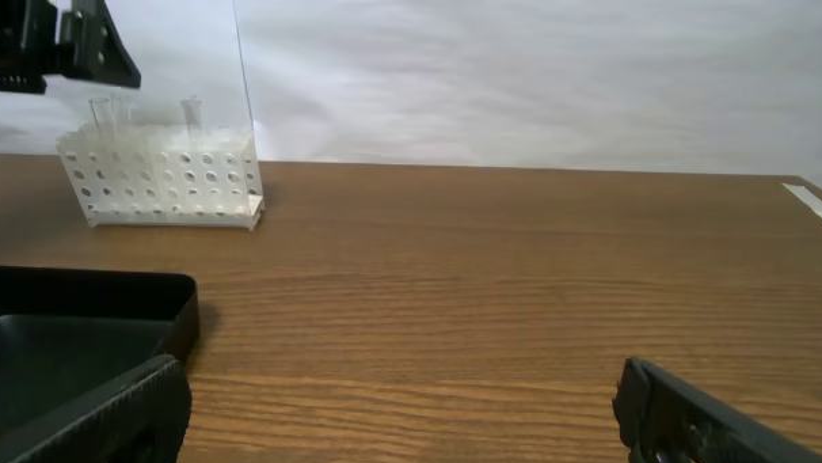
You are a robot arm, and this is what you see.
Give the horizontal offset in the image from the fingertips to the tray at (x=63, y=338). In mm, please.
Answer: Left 263 millimeters.
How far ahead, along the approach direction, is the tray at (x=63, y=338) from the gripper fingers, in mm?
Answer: 150 millimeters.
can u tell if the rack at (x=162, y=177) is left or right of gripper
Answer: Left.
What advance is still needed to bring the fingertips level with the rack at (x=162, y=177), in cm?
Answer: 32.1 centimeters.
